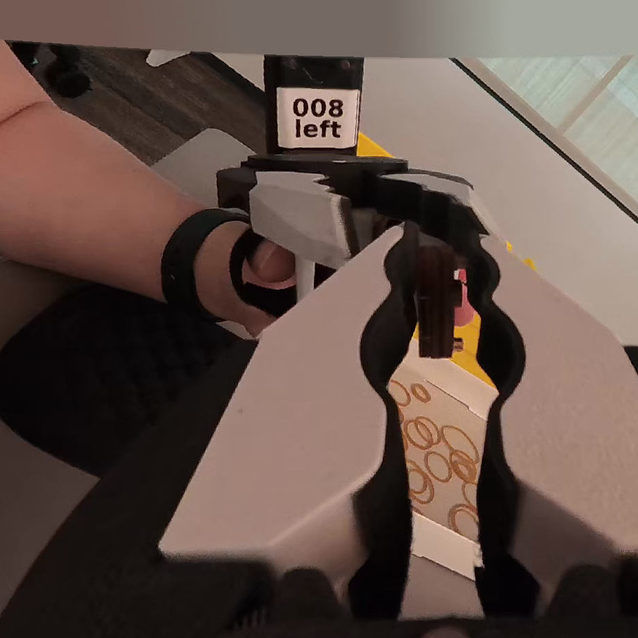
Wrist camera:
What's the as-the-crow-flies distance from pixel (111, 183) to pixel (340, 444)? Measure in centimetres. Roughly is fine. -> 32 cm.
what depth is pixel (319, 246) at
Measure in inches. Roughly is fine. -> 6 in.
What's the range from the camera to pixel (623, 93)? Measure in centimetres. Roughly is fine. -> 249 cm.
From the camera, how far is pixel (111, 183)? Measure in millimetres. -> 358 mm.
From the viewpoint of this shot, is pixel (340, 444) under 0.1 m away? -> Yes.
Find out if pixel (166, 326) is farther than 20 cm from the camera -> Yes.
